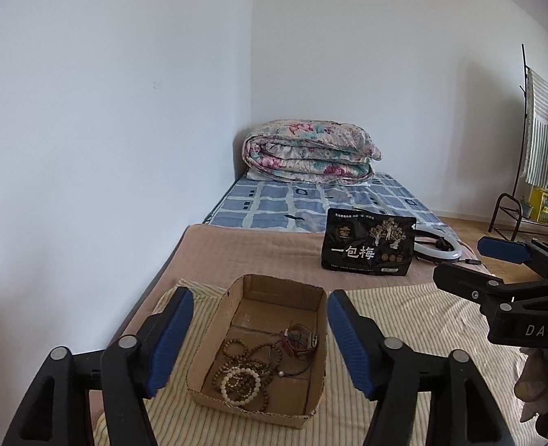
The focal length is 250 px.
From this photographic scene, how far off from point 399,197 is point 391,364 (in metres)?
1.358

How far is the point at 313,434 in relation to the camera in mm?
250

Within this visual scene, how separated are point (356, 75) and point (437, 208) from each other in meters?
1.255

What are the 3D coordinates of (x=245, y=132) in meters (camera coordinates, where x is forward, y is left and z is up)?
(1.507, 0.173, 0.566)

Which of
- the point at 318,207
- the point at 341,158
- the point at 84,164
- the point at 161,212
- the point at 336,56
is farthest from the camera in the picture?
the point at 336,56

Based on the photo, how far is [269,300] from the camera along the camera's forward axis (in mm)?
481

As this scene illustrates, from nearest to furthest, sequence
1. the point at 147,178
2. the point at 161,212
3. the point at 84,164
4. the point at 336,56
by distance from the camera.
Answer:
the point at 84,164 < the point at 147,178 < the point at 161,212 < the point at 336,56

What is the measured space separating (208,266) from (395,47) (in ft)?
6.187

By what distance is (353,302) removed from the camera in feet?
1.639

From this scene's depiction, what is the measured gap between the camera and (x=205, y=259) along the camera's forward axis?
61.8cm

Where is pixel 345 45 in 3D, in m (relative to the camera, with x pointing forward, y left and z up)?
(1.381, -0.519, 1.224)

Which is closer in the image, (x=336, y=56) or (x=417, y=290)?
(x=417, y=290)

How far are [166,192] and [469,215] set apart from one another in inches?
95.11

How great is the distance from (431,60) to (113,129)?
2.075 meters

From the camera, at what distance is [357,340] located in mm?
81

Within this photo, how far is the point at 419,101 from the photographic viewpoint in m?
1.488

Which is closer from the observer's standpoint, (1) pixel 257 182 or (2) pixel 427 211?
(2) pixel 427 211

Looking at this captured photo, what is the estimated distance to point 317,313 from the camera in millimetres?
452

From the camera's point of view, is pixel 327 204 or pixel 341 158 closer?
pixel 327 204

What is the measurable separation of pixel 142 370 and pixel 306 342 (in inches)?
15.01

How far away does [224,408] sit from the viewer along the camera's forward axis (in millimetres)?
253

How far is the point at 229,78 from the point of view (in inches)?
40.68

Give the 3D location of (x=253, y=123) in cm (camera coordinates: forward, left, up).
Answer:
(166.5, 13.4, 69.6)
